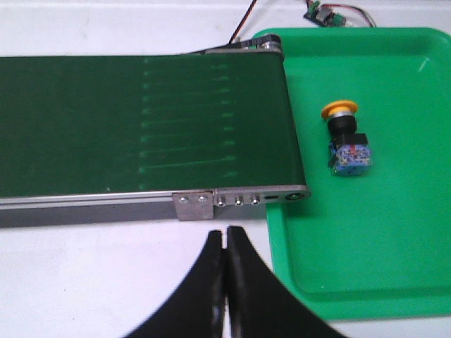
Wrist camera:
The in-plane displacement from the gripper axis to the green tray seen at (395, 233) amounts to 161mm to the right and 113mm down.
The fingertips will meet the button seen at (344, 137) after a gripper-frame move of 118mm to the right, 30mm down and 240mm forward.
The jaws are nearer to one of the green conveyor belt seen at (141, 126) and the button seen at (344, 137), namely the green conveyor belt.
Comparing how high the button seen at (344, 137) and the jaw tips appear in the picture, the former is higher.
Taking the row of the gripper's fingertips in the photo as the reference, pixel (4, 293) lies below it.
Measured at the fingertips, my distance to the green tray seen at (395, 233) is 276mm.
